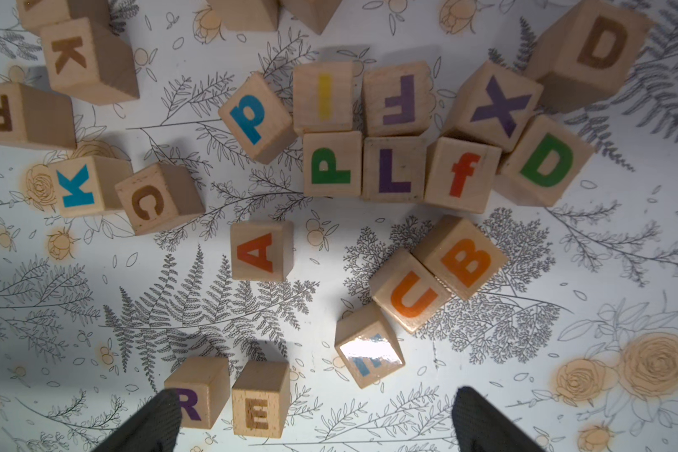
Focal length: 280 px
Question: Estimate the sideways and vertical offset of the block at column 261, row 251 from the gripper's line of sight.
Answer: 2.9 centimetres to the left and 1.6 centimetres up.

Question: Compute the distance along the gripper's forward axis from the finger tips to the block at column 261, row 251.
Answer: 7.2 centimetres.

